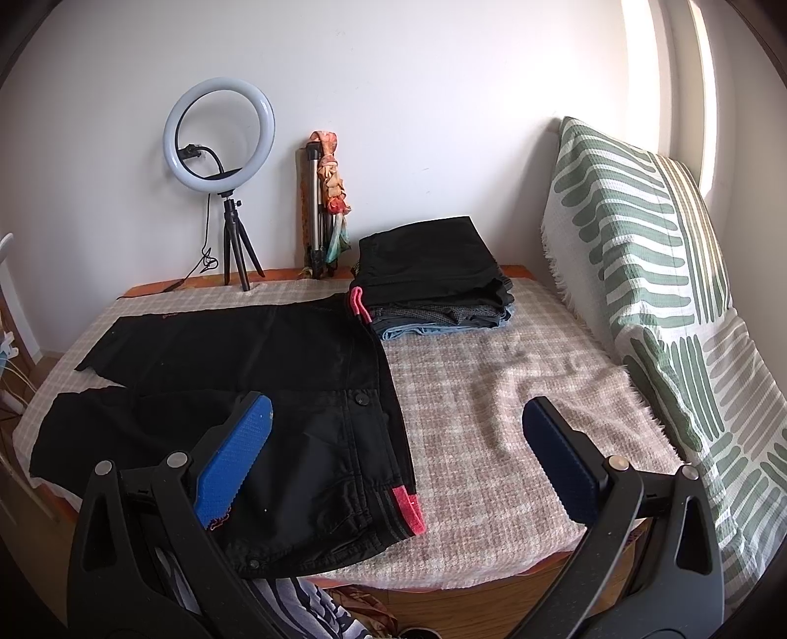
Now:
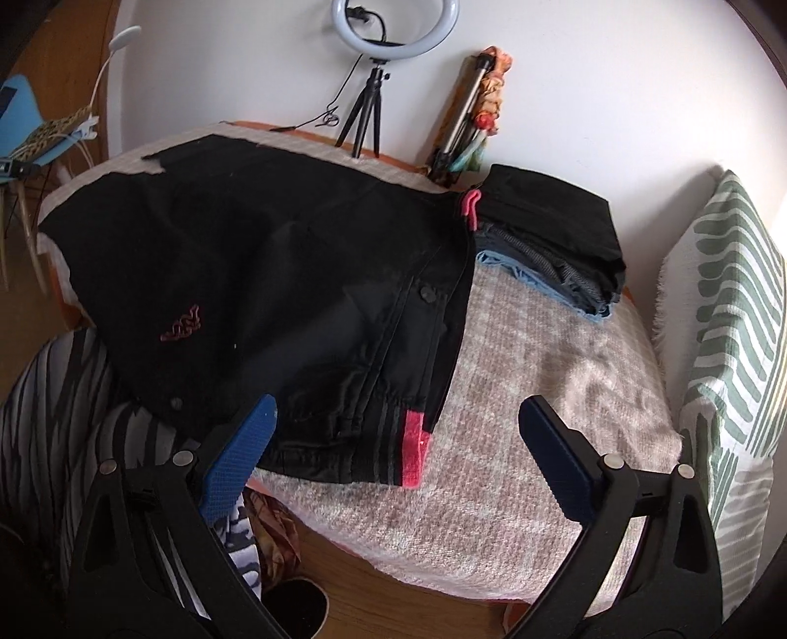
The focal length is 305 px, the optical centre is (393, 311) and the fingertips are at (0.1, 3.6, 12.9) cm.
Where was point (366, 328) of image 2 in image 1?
[335, 450]
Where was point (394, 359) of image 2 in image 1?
[364, 461]
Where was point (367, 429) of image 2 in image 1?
[375, 514]
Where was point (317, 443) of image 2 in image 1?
[351, 539]
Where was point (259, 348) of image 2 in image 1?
[279, 502]
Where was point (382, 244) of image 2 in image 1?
[308, 374]
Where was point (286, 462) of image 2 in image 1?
[341, 559]
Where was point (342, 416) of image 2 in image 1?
[355, 515]
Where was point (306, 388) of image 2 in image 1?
[323, 509]
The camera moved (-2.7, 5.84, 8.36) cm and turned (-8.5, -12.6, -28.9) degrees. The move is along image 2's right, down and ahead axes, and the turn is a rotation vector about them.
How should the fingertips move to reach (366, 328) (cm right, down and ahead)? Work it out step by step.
Same point in image 1: (335, 450)
Lens distortion: too large to triangulate
Depth ≈ 23.9 cm
Right of the camera = (x - centre x) × depth / focal length = (366 - 393) × 23.9 / 305 = -2.1 cm
Down from the camera = (y - centre y) × depth / focal length = (328 - 311) × 23.9 / 305 = 1.3 cm
From the fingertips = (right, down, depth) - fingertips = (-2.1, 1.3, 23.9) - (0.1, 3.6, 12.9) = (-2.2, -2.3, 11.0) cm
Would the fingertips close on that exact spot? no
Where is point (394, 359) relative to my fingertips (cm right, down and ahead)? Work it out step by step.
Same point in image 1: (364, 461)
Lens distortion: too large to triangulate
Depth ≈ 22.9 cm
Right of the camera = (x - centre x) × depth / focal length = (394 - 393) × 22.9 / 305 = 0.1 cm
Down from the camera = (y - centre y) × depth / focal length = (359 - 311) × 22.9 / 305 = 3.6 cm
From the fingertips = (right, down, depth) - fingertips = (0.1, 3.6, 22.9) - (0.1, 3.6, 12.9) = (0.0, 0.0, 10.0) cm
Would the fingertips close on that exact spot? no
